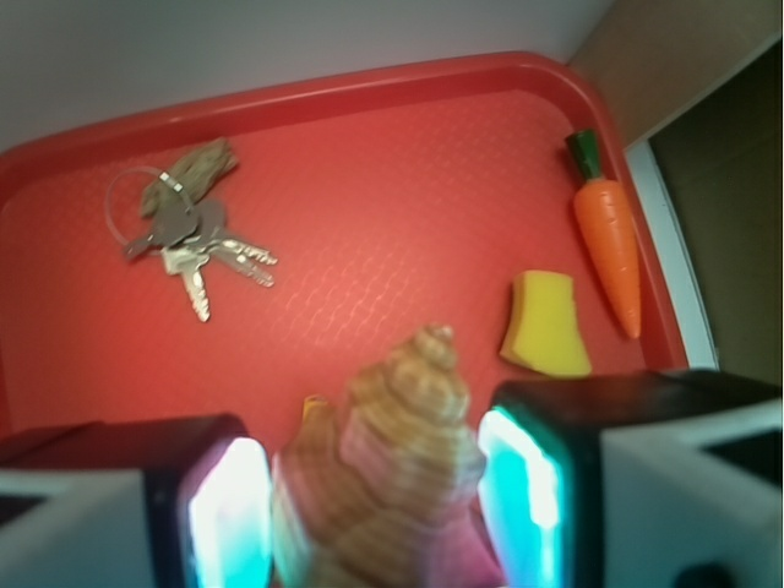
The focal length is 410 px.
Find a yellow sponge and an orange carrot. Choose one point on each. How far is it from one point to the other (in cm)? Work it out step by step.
Yellow sponge: pixel (546, 325), depth ≈ 21.0 cm
Orange carrot: pixel (610, 239), depth ≈ 22.8 cm
Gap in the image plane ≈ 6.7 cm
Depth gap = 22.8 − 21.0 = 1.8 cm
Distance = √(gap in the image plane² + depth gap²) = √(6.7² + 1.8²) = 6.9 cm
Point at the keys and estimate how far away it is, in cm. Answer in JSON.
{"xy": [186, 243], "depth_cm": 22.6}
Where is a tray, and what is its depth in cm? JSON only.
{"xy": [369, 110], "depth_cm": 25.0}
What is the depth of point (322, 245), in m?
0.237
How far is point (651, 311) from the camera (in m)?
0.234
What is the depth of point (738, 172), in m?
0.212
